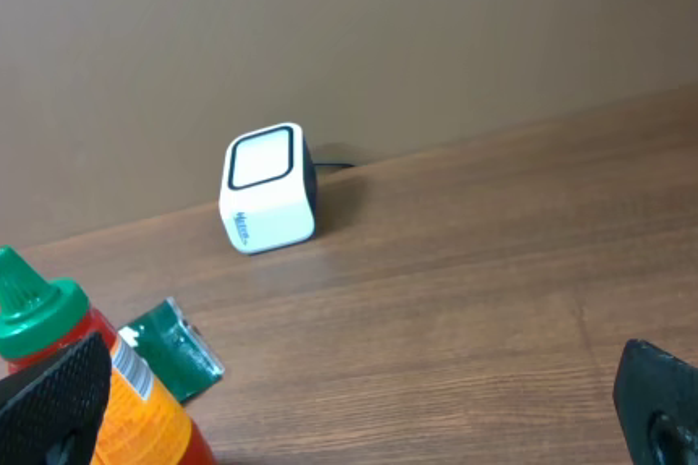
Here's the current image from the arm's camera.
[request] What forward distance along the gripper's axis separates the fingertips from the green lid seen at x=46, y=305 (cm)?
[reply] Looks like 10.1 centimeters.
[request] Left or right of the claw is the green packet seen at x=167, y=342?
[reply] Left, judging by the image.
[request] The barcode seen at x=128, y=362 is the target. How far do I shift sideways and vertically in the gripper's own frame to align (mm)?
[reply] To line the gripper up with the barcode seen at x=128, y=362 in its own frame, it should move 109 millimeters left and 109 millimeters down.
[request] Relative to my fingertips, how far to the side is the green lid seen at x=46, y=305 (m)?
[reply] Just about 0.132 meters left.
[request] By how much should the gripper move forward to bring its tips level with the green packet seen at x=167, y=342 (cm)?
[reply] The green packet seen at x=167, y=342: 25.8 centimeters.
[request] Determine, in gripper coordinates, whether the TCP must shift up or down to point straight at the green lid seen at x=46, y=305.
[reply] To aim directly at the green lid seen at x=46, y=305, the end effector must shift, in its own frame, down.
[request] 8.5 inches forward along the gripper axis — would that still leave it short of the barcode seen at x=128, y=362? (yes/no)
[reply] no
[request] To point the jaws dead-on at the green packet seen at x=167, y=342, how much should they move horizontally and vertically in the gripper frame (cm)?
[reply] Move the gripper 16.1 centimeters left and 23.3 centimeters down.
